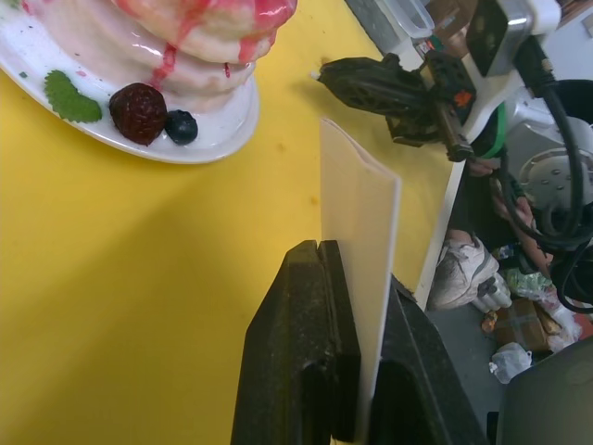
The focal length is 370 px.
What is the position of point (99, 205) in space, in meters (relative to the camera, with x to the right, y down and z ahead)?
(-0.067, -0.007, 0.122)

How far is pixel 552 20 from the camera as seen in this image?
0.185m

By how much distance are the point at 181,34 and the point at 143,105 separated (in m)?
0.025

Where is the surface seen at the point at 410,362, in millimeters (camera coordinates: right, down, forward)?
(18, 22, 58)

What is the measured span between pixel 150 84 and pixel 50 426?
0.339 ft

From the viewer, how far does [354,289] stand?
0.217ft

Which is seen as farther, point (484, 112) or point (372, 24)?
point (372, 24)

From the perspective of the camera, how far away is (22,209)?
0.106 meters

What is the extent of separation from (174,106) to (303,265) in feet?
0.289

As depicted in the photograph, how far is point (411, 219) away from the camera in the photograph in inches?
11.26

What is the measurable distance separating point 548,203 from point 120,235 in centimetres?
31.3

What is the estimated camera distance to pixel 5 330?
0.092m

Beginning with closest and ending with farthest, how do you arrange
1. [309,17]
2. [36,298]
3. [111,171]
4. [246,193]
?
[36,298] → [111,171] → [246,193] → [309,17]

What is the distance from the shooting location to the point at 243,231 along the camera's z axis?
16.1 cm

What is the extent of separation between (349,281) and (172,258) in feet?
0.279

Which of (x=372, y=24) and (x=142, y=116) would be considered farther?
(x=372, y=24)

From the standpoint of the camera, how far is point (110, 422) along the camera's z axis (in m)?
0.101

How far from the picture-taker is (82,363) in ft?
0.332

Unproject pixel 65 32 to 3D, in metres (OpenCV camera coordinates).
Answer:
(-0.073, -0.060, 0.112)

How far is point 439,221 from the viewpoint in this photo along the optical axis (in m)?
0.326

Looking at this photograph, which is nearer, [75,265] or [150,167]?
[75,265]

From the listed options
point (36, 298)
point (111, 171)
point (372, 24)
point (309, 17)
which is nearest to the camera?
point (36, 298)

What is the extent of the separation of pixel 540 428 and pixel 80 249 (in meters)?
0.263
